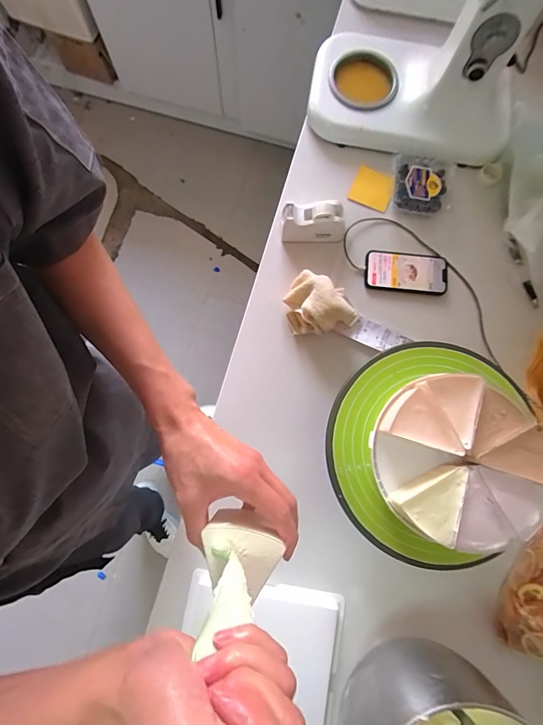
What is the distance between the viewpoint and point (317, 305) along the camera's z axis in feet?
1.908

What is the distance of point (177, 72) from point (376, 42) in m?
0.970

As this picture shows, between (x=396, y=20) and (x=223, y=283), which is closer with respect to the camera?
(x=396, y=20)

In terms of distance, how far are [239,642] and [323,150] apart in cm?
78.1

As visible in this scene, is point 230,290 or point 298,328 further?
point 230,290

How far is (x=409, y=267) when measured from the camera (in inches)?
25.78

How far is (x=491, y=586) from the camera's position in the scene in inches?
22.58

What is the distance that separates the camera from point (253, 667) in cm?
19.3

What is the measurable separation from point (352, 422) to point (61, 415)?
1.142 ft

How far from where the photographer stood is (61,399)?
0.919 feet

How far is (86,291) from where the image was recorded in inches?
12.75

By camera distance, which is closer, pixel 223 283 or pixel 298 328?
pixel 298 328

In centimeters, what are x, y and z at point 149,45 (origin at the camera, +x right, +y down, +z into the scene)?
(-43.6, -113.7, 128.7)

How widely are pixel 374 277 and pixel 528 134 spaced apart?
0.475m

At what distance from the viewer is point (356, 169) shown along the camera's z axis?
2.305ft

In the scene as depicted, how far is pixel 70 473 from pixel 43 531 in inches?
3.14

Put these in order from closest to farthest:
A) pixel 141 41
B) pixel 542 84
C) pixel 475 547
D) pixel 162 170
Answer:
1. pixel 475 547
2. pixel 542 84
3. pixel 141 41
4. pixel 162 170

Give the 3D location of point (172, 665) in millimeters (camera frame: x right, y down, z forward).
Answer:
(-51, 155, 184)

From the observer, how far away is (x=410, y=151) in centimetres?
69.3

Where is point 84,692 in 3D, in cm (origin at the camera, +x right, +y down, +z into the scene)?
(-9.8, 17.2, 18.7)

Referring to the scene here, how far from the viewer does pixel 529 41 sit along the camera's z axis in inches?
30.96

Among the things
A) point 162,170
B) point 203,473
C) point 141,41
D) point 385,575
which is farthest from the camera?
point 162,170

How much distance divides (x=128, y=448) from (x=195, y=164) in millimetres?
1517
